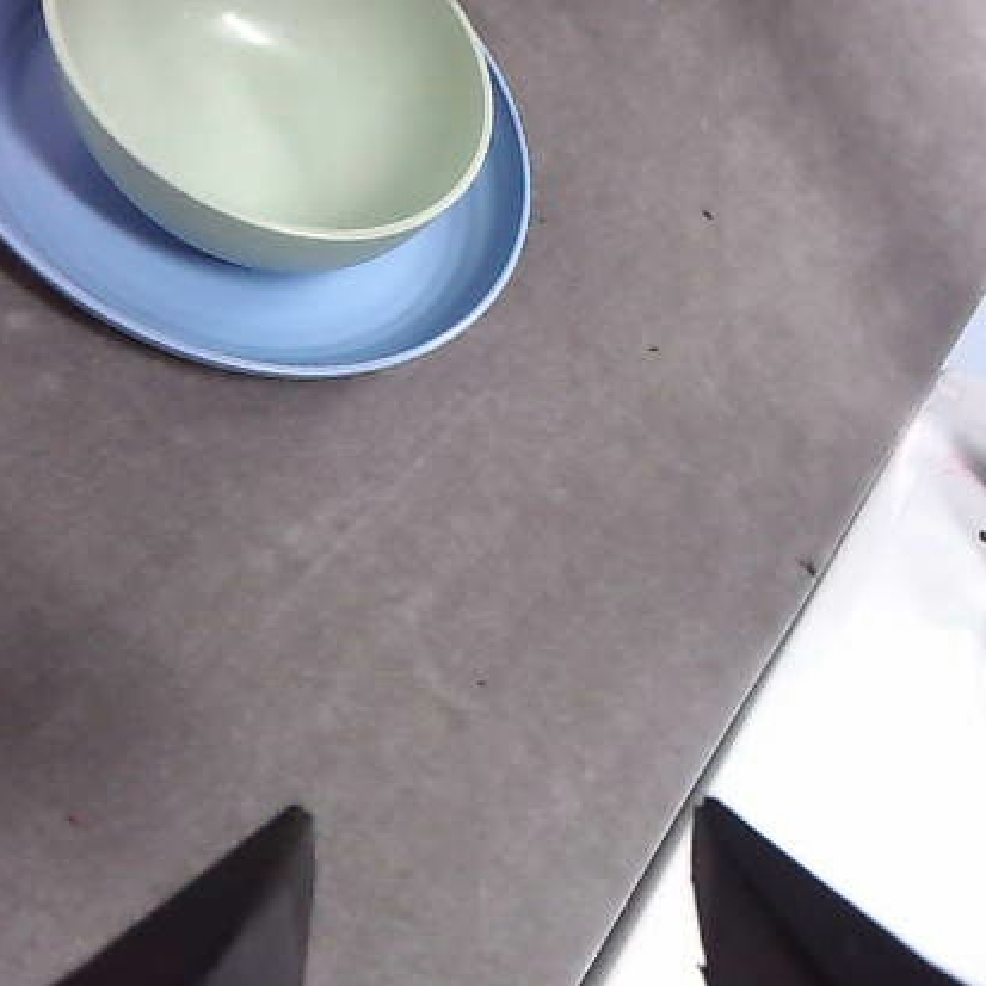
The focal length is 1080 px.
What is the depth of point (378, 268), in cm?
38.7
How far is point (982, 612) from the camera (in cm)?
46.3
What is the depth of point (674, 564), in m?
0.403
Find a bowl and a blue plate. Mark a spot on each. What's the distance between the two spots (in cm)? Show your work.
Bowl: pixel (290, 132), depth ≈ 39.1 cm
Blue plate: pixel (385, 311), depth ≈ 38.1 cm
Offset across the image ≈ 7.5 cm
Depth offset = 39.1 − 38.1 = 1.0 cm
Distance = √(offset across the image² + depth offset²) = √(7.5² + 1.0²) = 7.6 cm
